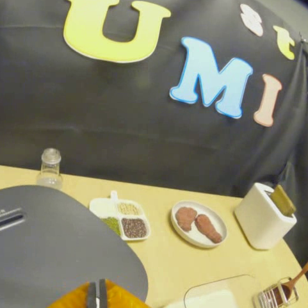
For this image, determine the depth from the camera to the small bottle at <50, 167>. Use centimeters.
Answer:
43.6 centimeters
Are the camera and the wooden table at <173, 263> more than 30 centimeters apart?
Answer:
yes
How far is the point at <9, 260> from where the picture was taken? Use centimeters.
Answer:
14.0 centimeters
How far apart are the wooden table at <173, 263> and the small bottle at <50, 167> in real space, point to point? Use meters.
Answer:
0.434 meters
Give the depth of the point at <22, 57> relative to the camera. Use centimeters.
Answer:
49.1 centimeters
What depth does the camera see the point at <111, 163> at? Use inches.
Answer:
31.2 inches
